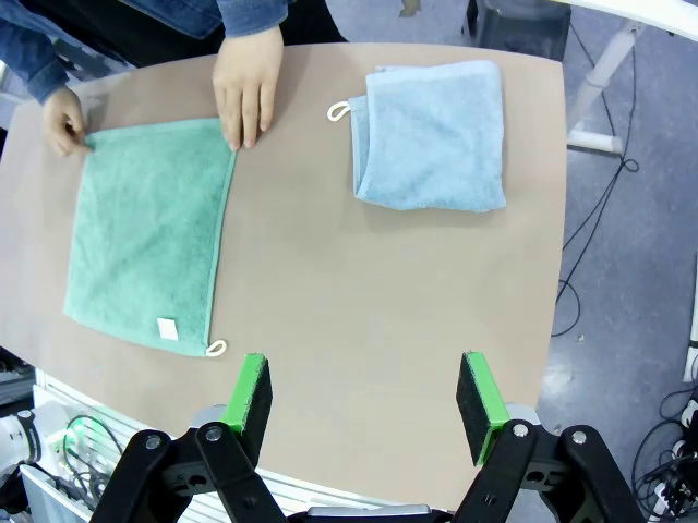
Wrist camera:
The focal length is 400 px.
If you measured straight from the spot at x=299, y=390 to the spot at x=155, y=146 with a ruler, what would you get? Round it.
Around 43 cm.

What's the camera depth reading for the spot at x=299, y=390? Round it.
The camera is 49 cm from the spot at x=299, y=390.

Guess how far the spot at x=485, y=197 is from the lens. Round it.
Its depth is about 41 cm.

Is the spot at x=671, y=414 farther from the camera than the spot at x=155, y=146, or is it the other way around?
the spot at x=671, y=414

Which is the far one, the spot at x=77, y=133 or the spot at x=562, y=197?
The spot at x=77, y=133 is the farther one.

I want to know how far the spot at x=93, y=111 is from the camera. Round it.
I'd say 60 cm.

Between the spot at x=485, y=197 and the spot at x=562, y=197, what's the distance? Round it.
They're about 10 cm apart.

